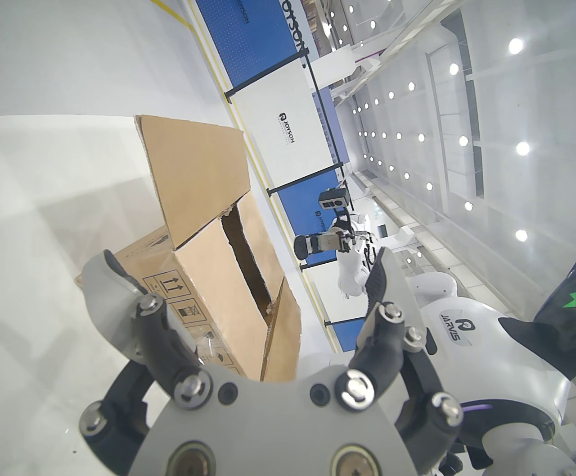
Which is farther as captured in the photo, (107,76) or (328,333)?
(328,333)

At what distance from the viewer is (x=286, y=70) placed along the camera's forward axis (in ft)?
8.340

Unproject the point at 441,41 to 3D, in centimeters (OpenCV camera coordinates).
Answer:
(343.7, -414.9, 400.5)

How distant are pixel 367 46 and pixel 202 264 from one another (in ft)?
21.361

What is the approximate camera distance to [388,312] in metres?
0.082

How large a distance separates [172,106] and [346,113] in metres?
7.016

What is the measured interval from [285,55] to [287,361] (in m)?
3.209

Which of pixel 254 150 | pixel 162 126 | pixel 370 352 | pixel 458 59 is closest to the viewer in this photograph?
pixel 370 352

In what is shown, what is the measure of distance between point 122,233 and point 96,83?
4.260 ft

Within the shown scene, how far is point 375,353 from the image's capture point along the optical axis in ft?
0.224

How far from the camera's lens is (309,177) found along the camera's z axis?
3116mm

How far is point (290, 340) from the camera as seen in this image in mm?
443

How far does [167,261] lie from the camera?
21.7cm

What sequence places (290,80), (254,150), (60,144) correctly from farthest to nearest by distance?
(254,150) → (290,80) → (60,144)

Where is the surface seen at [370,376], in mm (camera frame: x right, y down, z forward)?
(28, 40, 63)

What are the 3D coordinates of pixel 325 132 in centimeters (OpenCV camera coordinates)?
(66.4, -144.9, 282.6)

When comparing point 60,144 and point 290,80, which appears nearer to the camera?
point 60,144

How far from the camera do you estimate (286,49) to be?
2446mm

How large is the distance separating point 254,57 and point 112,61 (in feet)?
6.345

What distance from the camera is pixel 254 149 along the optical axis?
307.3 cm

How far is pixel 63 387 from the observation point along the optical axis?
21.1 centimetres

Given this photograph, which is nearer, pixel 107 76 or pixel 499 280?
pixel 107 76

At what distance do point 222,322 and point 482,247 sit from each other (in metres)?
6.489
